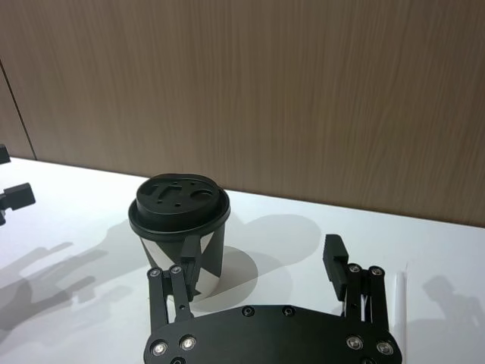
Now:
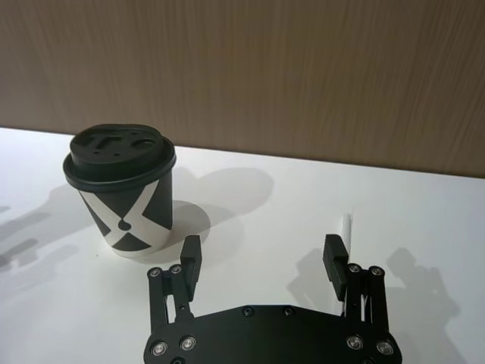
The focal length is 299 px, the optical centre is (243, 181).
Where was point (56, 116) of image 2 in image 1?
[116, 157]
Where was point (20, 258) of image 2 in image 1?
[80, 295]
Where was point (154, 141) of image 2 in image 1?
[211, 192]
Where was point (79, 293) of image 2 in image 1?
[132, 336]
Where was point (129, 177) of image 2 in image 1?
[188, 227]
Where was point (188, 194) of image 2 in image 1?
[237, 241]
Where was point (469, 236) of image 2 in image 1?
out of view
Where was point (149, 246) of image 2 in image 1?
[199, 293]
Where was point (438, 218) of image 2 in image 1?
out of view
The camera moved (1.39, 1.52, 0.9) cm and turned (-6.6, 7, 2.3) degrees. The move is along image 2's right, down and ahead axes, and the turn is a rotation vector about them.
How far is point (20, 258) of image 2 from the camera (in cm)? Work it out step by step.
In image 1: (80, 295)
Lens distortion: small
Corrected for the turn = (80, 295) rotated by (6.6, -7, -2.3) degrees = (41, 271)
Shift in x = 41 − 20 = 21 px
Pixels from centre = 41 − 243 = -202 px
Depth = (focal length × move right − pixels from centre × move ahead) ÷ shift = (299 × 1.39 − (-202) × 0.9) ÷ 21 = (415.61 − (-181.8)) ÷ 21 = 597.41 ÷ 21 = 28.4 cm
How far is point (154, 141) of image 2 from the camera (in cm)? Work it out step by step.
In image 1: (211, 192)
Lens distortion: small
Corrected for the turn = (211, 192) rotated by (6.6, -7, -2.3) degrees = (173, 159)
Shift in x = 173 − 154 = 19 px
Pixels from centre = 173 − 243 = -70 px
Depth = (focal length × move right − pixels from centre × move ahead) ÷ shift = (299 × 1.39 − (-70) × 0.9) ÷ 19 = (415.61 − (-63)) ÷ 19 = 478.61 ÷ 19 = 25.2 cm
